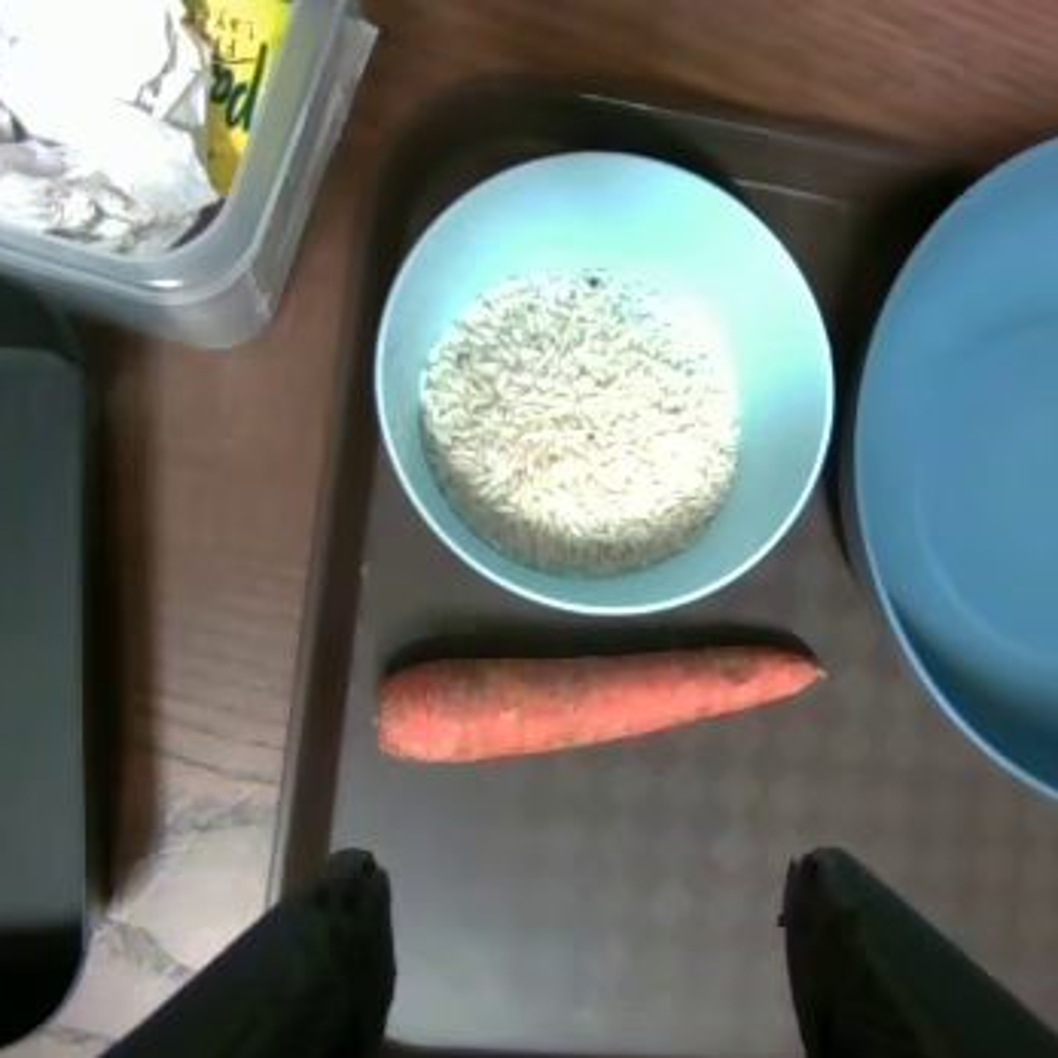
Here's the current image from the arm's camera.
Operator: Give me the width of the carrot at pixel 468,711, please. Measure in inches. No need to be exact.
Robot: 1in.
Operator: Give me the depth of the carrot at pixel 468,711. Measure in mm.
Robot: 265mm.
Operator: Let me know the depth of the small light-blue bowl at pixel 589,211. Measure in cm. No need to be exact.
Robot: 27cm.
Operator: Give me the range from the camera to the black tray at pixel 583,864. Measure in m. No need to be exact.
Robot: 0.30m.
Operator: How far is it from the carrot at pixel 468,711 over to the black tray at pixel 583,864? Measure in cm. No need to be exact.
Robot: 7cm.
